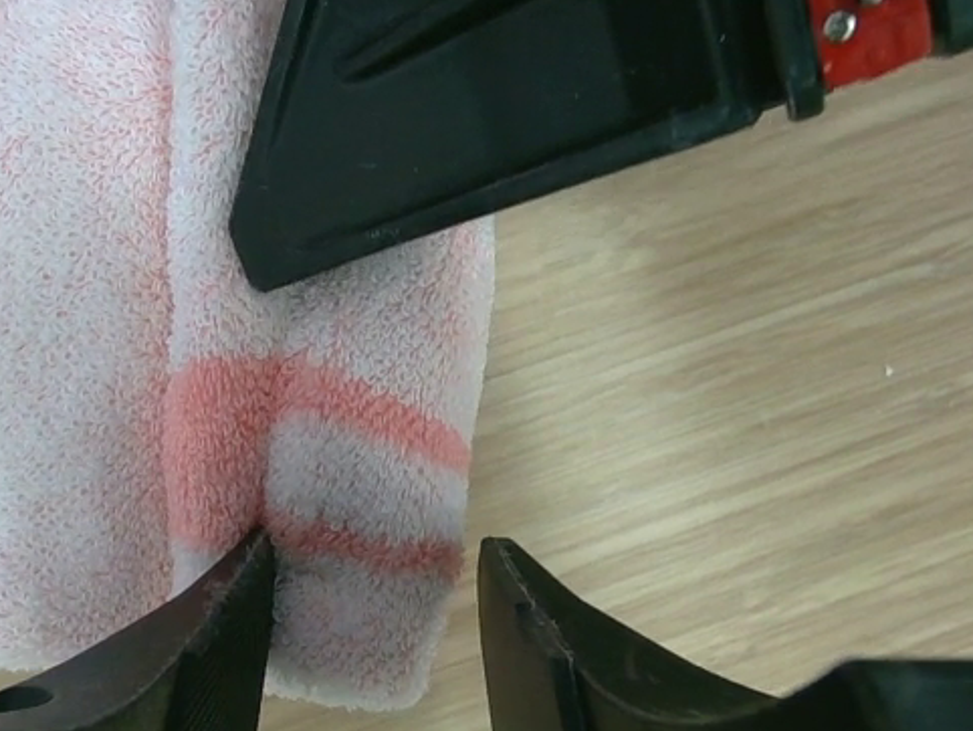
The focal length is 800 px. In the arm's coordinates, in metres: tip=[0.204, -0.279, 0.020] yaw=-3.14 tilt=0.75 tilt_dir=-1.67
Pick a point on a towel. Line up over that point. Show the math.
Towel: at (31, 400)
Spot straight below the gripper: (381, 557)
Offset right in the picture: about -0.062 m
Offset up in the picture: about 0.029 m
Picture right, in the arm's axes = (cos(yaw), sin(yaw)) = (cos(-3.14), sin(-3.14)) = (-1.000, -0.002)
Picture up, in the arm's axes = (-sin(yaw), cos(yaw)) = (0.002, -1.000)
Move = offset right * picture right + offset up * picture up = -0.062 * (-1.000, -0.002) + 0.029 * (0.002, -1.000) = (0.062, -0.029) m
Target = tip + move = (0.204, -0.279) + (0.062, -0.029) = (0.266, -0.308) m
Length of the move = sqrt(0.062^2 + (-0.029)^2) = 0.068 m
Lined up to begin with (within 0.02 m)? 0.068 >= 0.02, so no
